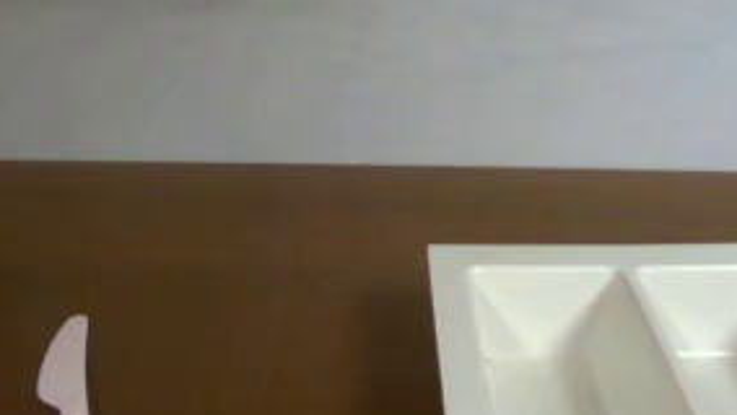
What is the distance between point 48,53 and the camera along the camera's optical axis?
23.95 inches

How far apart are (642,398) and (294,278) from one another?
20.6 centimetres

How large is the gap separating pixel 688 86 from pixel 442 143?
0.17 m

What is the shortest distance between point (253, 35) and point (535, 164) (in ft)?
0.73

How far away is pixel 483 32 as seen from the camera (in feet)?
1.92

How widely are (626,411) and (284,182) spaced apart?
12.25 inches

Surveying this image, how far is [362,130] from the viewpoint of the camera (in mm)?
618

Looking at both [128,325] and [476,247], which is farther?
[128,325]

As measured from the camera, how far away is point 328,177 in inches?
24.08

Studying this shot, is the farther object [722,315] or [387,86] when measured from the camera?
[387,86]

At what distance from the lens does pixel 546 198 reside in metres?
0.57

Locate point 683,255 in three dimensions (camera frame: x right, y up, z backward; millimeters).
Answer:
(151, -23, -402)

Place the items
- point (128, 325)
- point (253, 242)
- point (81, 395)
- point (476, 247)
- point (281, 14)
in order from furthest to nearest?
1. point (281, 14)
2. point (253, 242)
3. point (128, 325)
4. point (476, 247)
5. point (81, 395)

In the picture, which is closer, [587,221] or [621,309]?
[621,309]

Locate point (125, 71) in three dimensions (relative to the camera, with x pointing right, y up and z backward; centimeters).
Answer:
(-17.2, 9.6, -61.0)

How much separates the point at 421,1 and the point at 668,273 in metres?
0.27

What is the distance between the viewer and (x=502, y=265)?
0.39 meters

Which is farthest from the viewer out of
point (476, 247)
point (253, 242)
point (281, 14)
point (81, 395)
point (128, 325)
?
point (281, 14)

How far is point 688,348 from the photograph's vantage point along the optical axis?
1.339ft

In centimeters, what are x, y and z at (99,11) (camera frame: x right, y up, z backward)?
(-18.5, 13.4, -59.4)

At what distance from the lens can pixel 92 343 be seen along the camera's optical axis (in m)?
0.43

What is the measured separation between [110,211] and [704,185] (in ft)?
1.33

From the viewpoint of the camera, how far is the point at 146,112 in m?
0.62
